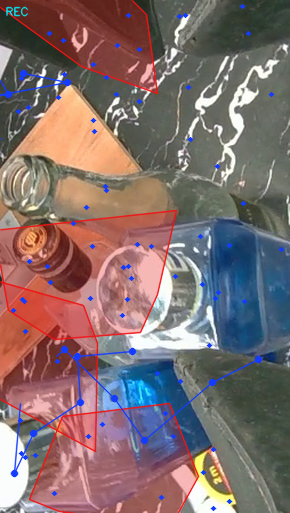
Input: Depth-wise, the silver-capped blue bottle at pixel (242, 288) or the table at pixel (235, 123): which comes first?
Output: the silver-capped blue bottle
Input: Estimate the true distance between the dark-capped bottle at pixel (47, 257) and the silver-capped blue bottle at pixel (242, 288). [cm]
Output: ~11.0 cm
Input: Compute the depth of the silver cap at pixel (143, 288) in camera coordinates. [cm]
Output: ~18.5 cm
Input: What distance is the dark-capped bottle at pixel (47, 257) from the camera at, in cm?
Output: ~27.1 cm
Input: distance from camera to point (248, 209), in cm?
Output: ~41.3 cm
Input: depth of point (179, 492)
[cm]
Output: ~51.1 cm
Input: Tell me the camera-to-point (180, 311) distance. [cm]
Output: ~19.1 cm
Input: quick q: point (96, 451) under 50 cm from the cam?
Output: yep
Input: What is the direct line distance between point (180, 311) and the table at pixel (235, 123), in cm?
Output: ~35.9 cm
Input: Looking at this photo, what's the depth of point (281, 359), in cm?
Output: ~46.6 cm
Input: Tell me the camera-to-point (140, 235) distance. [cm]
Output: ~22.6 cm
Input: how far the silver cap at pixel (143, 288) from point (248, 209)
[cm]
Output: ~24.9 cm
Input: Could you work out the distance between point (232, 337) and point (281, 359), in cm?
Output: ~27.5 cm
